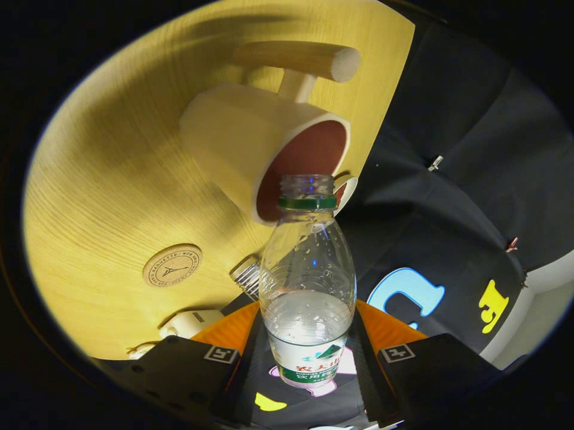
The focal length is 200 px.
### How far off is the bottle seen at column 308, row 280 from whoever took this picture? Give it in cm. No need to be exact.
About 9 centimetres.

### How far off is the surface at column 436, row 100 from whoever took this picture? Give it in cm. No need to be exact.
About 47 centimetres.

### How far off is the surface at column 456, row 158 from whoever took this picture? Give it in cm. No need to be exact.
About 59 centimetres.

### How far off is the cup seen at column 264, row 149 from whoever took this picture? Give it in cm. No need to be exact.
About 6 centimetres.

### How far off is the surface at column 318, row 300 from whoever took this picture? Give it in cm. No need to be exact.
About 9 centimetres.

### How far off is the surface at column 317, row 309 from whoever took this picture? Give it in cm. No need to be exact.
About 9 centimetres.

